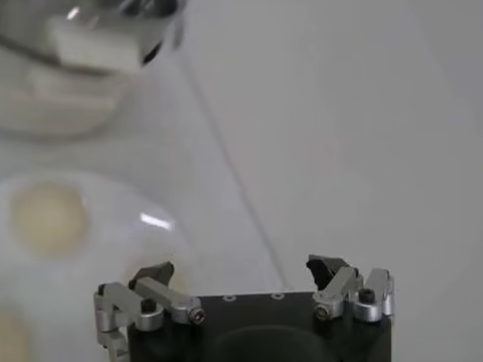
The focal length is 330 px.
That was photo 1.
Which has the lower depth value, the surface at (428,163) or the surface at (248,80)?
surface at (428,163)

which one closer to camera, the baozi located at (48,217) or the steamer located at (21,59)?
steamer

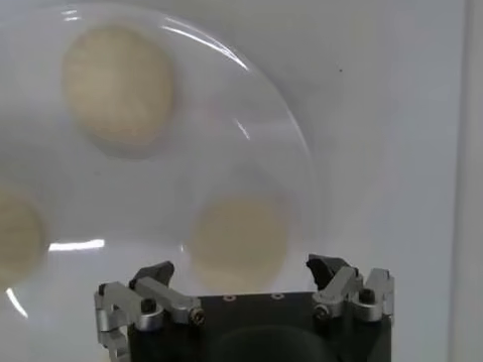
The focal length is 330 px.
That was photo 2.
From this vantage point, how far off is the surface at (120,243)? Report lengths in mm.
256

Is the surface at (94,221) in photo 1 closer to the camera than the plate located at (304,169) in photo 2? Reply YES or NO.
NO.

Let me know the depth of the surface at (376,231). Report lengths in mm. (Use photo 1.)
472

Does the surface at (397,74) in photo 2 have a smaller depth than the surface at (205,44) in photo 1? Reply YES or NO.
YES.

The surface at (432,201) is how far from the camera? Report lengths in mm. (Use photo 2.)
366

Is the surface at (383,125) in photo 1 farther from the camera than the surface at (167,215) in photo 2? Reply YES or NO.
YES.

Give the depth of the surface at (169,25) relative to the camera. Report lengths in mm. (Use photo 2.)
257

